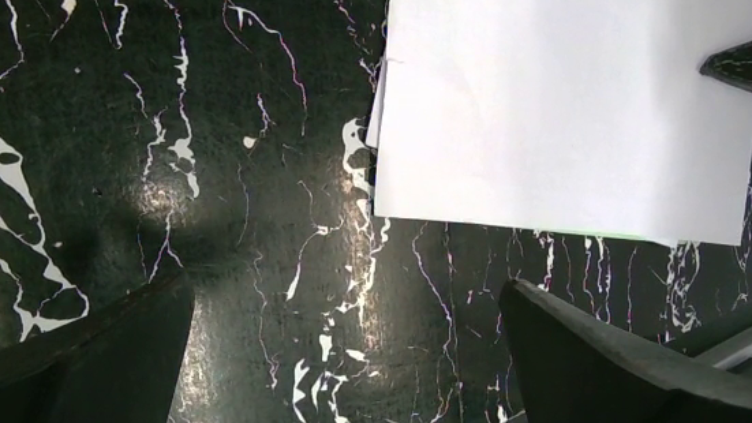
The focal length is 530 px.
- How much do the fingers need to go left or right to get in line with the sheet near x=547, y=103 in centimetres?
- Right 12.6 cm.
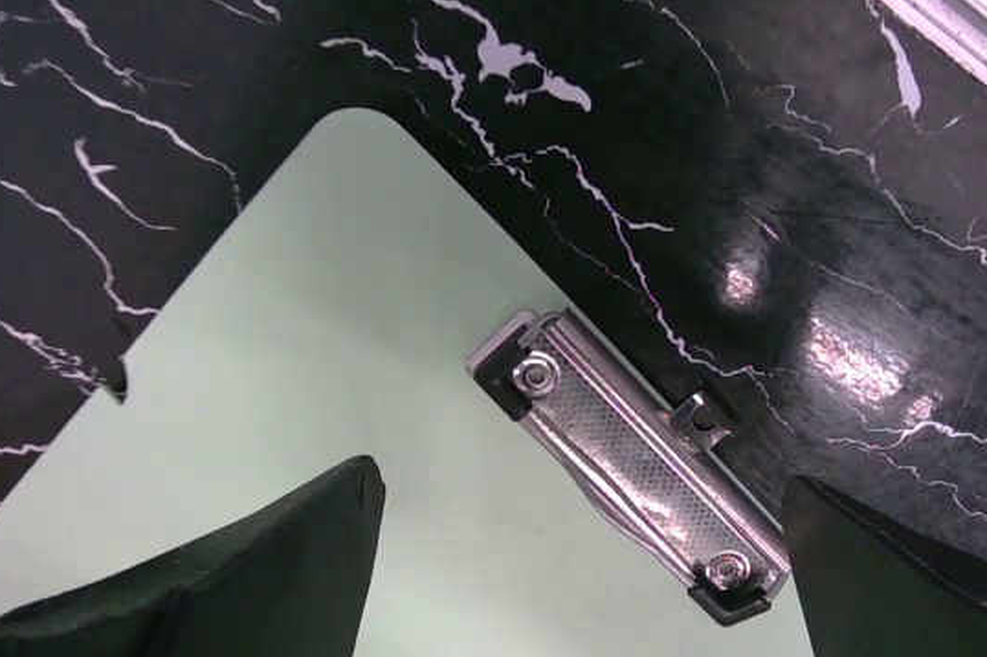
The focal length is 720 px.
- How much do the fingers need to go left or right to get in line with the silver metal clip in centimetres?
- Right 1.6 cm.
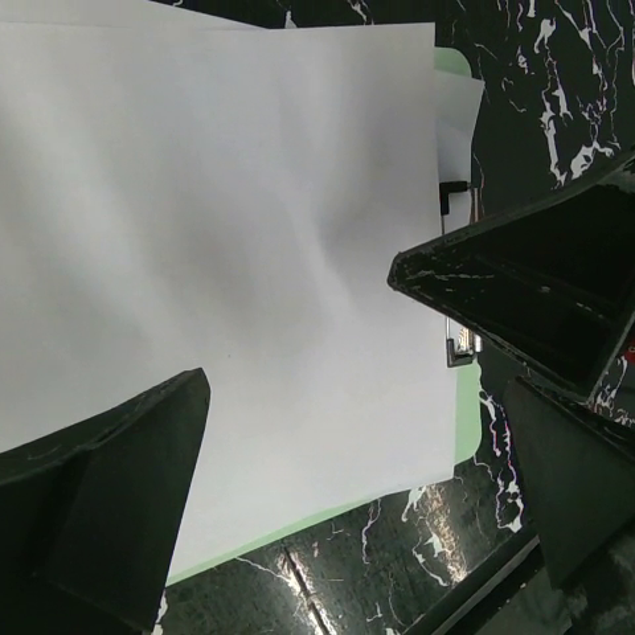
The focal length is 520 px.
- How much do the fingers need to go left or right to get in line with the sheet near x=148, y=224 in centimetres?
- Left 8.0 cm.
